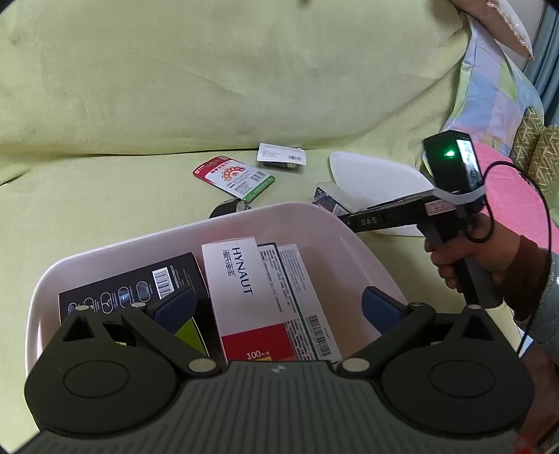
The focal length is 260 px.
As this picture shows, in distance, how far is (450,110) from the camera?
18.99 inches

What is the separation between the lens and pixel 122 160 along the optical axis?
40.8 centimetres

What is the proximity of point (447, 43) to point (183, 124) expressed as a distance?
0.56 m

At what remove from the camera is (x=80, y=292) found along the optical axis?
151 mm

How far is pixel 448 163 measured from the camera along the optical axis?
0.585 ft

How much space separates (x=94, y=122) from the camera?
13.22 inches

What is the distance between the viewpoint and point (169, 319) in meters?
0.11

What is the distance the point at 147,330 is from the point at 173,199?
0.32 m

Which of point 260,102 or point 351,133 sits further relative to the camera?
point 351,133

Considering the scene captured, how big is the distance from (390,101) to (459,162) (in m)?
0.36

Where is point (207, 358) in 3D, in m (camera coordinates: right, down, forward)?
(-0.020, 0.035, 0.063)

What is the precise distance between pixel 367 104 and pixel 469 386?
0.51m

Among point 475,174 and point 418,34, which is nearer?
point 475,174

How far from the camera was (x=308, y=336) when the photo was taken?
0.18 m

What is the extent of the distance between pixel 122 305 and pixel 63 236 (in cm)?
25.2

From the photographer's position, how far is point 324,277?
0.25 m

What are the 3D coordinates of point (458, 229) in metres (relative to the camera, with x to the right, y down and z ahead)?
(0.163, 0.000, 0.199)

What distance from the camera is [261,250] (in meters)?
0.22

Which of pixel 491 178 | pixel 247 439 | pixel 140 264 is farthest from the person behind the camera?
pixel 491 178

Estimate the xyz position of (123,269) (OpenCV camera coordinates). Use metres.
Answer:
(-0.119, 0.031, 0.172)

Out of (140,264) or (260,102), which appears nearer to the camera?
(140,264)

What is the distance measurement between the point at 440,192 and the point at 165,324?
216 millimetres

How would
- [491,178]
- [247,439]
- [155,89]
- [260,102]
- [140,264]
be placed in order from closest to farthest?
1. [247,439]
2. [140,264]
3. [155,89]
4. [260,102]
5. [491,178]
